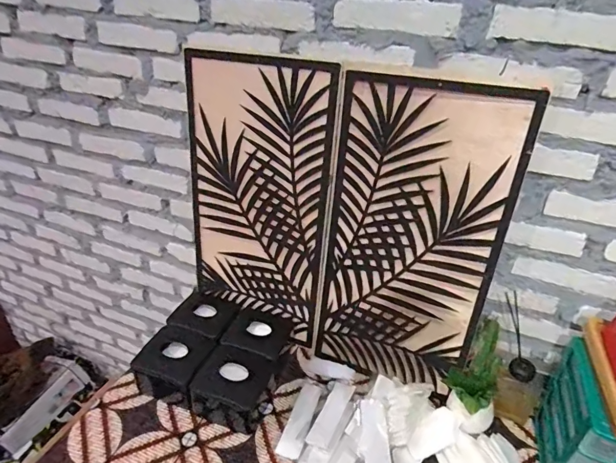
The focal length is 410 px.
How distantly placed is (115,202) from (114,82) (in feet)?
1.05

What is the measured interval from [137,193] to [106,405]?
48.4 cm

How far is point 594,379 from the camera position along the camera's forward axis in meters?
0.62

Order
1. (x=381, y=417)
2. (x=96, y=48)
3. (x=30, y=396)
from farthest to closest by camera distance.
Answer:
(x=30, y=396), (x=96, y=48), (x=381, y=417)

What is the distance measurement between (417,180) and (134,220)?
753mm

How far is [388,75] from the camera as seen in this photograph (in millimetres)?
639

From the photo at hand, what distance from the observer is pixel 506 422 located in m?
0.78

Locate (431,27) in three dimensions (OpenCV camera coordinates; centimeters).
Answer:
(18.0, -29.8, 59.2)

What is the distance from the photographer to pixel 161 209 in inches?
40.41

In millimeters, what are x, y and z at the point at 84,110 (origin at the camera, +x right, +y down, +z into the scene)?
(-544, -295, 987)

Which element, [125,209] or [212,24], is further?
[125,209]

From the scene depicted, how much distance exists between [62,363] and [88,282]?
0.38 meters

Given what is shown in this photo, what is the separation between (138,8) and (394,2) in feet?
1.59

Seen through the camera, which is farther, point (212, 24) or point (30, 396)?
point (30, 396)

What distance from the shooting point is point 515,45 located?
575mm

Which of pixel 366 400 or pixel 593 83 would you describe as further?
pixel 366 400

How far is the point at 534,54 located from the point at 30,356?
1.61 metres

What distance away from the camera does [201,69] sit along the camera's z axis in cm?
75.2

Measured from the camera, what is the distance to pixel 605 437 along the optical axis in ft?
1.80

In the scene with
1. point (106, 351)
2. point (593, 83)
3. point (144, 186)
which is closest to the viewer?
point (593, 83)

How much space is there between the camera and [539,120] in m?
0.59

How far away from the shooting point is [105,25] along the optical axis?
2.674 feet

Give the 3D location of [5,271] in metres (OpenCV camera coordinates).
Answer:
(-1.097, 0.144, 1.469)
